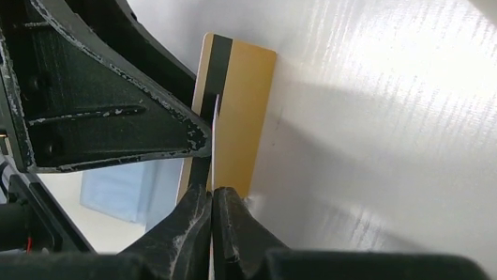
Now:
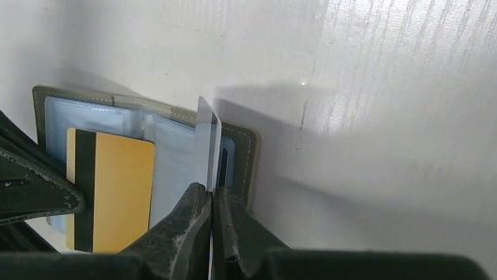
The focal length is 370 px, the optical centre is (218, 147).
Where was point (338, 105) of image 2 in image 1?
[303, 109]
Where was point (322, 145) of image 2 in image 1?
[289, 140]
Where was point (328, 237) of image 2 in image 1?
[287, 219]
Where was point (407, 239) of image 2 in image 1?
[344, 220]
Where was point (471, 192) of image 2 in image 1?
[391, 180]
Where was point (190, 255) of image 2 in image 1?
on the gripper
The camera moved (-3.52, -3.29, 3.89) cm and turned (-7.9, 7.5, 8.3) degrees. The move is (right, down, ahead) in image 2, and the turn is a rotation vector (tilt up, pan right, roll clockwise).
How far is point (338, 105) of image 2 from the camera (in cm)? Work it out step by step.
Match in image 1: (303, 109)
Lens distortion: small
Without the rotation = (303, 109) rotated by (7.9, -7.5, -8.3) degrees = (245, 49)
Parallax in x = 245 - 338 = -93 px
Pixels from centre = 245 - 218 = 27 px
Depth = (focal length * move right - pixels from centre * move ahead) / parallax = (370 * (-3.52) - 27 * 3.89) / (-93) = (-1302.4 - 105.03) / (-93) = -1407.43 / (-93) = 15.1 cm
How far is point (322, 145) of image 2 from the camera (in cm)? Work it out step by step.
Match in image 1: (289, 140)
Lens distortion: small
Without the rotation = (289, 140) rotated by (7.9, -7.5, -8.3) degrees = (235, 82)
Parallax in x = 235 - 322 = -87 px
Pixels from centre = 235 - 218 = 17 px
Depth = (focal length * move right - pixels from centre * move ahead) / parallax = (370 * (-3.52) - 17 * 3.89) / (-87) = (-1302.4 - 66.13) / (-87) = -1368.53 / (-87) = 15.7 cm
